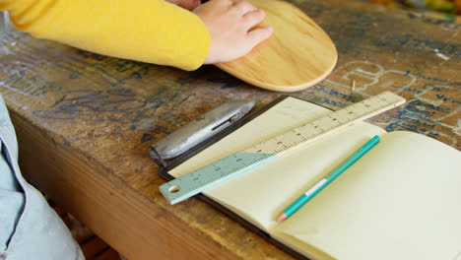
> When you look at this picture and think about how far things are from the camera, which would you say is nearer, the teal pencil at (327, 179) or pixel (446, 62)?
The teal pencil at (327, 179) is closest.
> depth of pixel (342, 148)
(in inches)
Its depth is about 26 inches.
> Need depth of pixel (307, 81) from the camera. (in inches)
33 inches or so.
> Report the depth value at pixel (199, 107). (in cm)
That's 81 centimetres.
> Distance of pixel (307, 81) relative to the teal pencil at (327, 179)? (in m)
approx 0.25 metres
